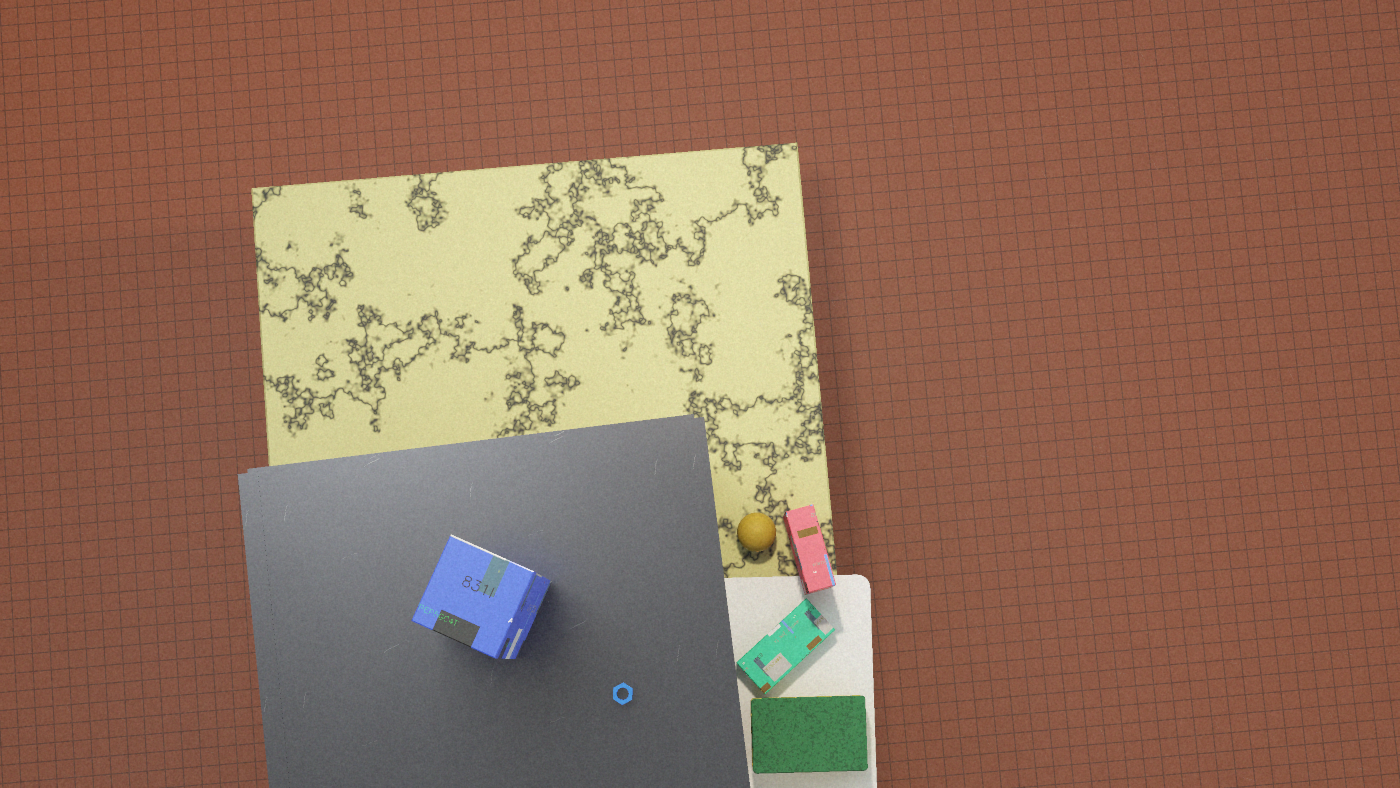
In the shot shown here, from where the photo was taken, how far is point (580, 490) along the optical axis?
75.92 inches

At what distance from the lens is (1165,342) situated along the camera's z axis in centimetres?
320.4

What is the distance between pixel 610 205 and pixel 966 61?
103.9 centimetres

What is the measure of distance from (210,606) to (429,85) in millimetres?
796

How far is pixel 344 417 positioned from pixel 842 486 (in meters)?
1.014

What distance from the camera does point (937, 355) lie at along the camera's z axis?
3202 mm

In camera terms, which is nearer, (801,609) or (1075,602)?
(801,609)

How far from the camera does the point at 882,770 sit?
3134 mm

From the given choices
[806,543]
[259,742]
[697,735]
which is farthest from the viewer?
[259,742]

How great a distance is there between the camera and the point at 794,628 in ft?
7.536

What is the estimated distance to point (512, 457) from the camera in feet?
6.338

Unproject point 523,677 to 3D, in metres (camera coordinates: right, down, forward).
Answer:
(-0.148, 0.238, 1.910)

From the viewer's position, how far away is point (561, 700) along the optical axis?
6.258ft

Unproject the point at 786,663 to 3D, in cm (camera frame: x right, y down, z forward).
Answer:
(8.7, 27.1, 229.3)

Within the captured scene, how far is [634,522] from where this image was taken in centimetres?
192.5

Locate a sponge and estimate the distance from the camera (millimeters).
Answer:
(808, 734), 2270 millimeters

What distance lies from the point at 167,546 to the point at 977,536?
1127 mm

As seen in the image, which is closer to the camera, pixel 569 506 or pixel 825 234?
pixel 569 506
